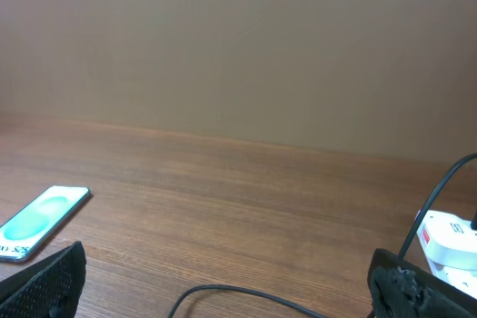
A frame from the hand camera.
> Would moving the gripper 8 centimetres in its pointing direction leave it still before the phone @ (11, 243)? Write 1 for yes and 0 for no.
1
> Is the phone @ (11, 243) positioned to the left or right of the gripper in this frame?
I'd say left.
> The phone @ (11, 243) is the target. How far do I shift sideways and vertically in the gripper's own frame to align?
Move the gripper 25.6 centimetres left and 16.8 centimetres down.
